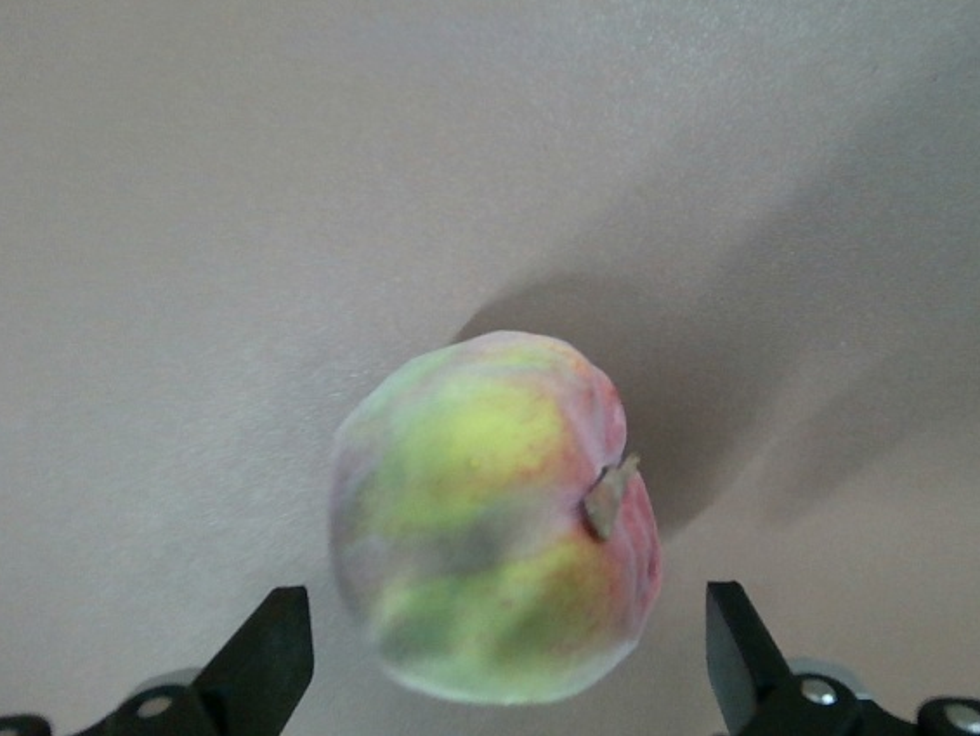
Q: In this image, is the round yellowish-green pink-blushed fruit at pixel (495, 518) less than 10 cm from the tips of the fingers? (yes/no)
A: yes
